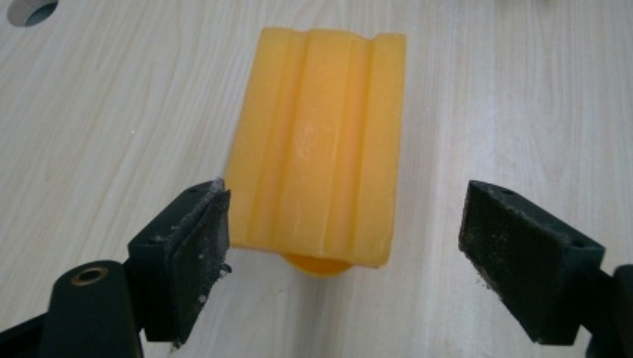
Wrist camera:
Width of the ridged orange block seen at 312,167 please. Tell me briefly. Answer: That'd be about 0.068 m.
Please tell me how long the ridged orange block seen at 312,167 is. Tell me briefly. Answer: 0.112 m end to end.
